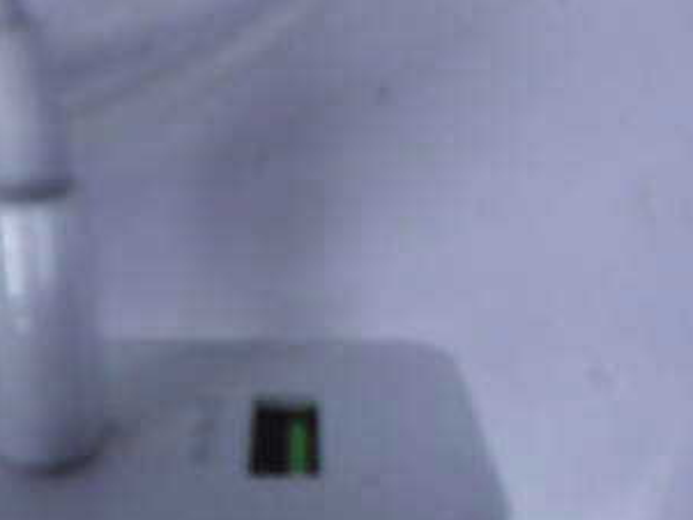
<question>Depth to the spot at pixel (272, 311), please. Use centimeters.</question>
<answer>12.8 centimeters.</answer>
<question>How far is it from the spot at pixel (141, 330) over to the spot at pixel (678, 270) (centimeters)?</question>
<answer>6.5 centimeters.</answer>
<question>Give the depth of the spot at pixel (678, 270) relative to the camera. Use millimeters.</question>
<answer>127 millimeters.</answer>
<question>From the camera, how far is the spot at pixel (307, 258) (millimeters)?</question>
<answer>125 millimeters.</answer>
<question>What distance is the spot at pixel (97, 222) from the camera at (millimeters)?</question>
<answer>123 millimeters.</answer>
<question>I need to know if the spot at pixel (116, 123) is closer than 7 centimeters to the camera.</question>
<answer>Nope.</answer>
